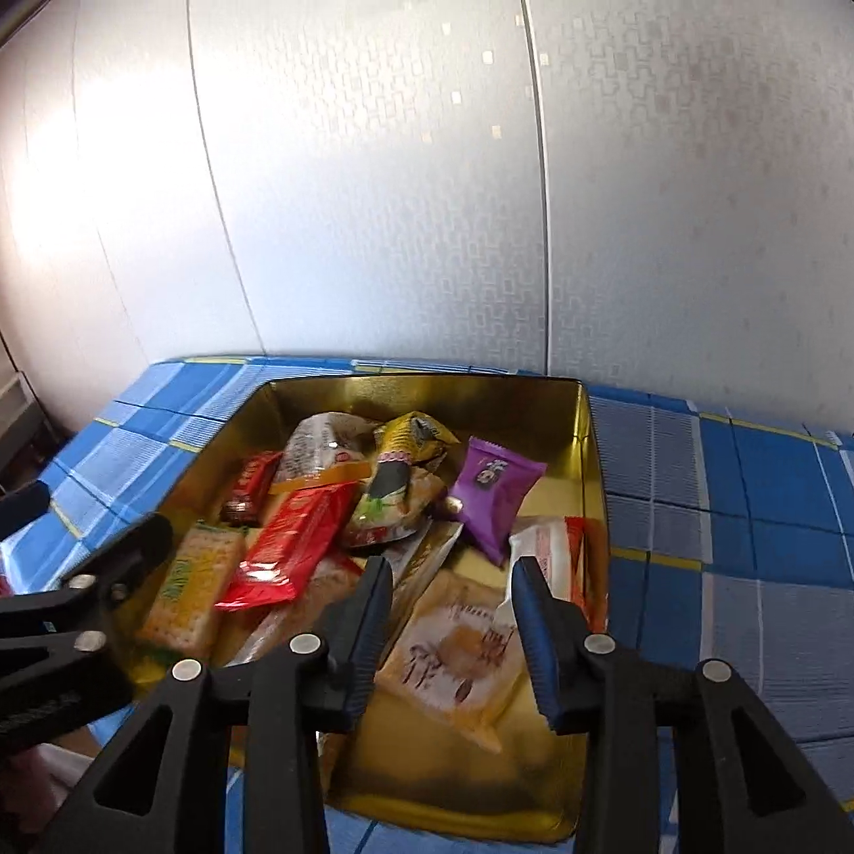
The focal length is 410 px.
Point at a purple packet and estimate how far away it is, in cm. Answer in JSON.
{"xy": [496, 485], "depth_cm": 24.9}
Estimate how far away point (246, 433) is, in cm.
31.4
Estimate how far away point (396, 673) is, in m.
0.173
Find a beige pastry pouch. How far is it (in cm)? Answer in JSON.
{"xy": [453, 657], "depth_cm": 18.0}
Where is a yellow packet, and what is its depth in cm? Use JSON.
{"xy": [410, 436], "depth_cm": 28.1}
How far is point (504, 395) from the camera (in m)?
0.310
